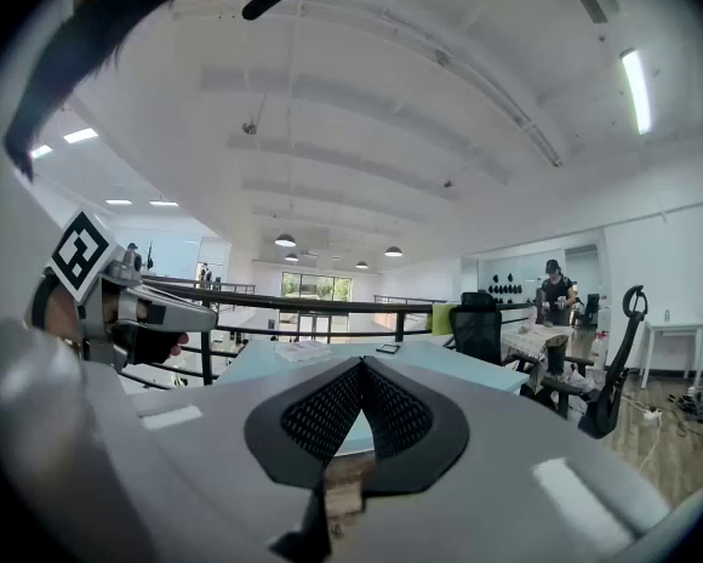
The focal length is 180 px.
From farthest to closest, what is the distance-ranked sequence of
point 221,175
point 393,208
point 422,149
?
point 393,208 > point 221,175 > point 422,149

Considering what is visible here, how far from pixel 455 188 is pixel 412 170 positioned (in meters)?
1.178

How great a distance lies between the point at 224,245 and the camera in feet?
14.449

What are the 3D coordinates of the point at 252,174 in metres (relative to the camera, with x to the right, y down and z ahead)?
(-2.320, -2.414, 3.582)

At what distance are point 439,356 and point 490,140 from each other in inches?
130.88

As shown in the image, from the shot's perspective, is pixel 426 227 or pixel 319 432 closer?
pixel 319 432

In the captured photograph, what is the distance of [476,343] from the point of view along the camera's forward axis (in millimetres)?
1302

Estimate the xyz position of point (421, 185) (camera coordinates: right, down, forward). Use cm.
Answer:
(155.2, -216.3, 361.7)

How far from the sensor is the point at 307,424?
0.066 metres

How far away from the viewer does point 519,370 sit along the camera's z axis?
40.65 inches

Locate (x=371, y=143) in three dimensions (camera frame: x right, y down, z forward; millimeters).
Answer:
(323, -2440, 2742)

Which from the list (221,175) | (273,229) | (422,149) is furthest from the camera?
(273,229)

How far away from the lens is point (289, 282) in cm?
636.2

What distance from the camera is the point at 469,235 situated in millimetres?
3751

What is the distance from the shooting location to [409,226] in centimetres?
547.8

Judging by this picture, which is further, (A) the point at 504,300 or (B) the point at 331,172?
(A) the point at 504,300

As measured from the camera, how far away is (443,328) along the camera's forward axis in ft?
4.763

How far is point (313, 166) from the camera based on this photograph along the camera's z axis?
11.340 feet

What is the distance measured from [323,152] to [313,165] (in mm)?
423

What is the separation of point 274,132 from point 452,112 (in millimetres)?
2913

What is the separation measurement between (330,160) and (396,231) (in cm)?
341.2

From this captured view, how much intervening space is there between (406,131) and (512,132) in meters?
1.683

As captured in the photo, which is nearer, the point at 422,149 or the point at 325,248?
the point at 422,149
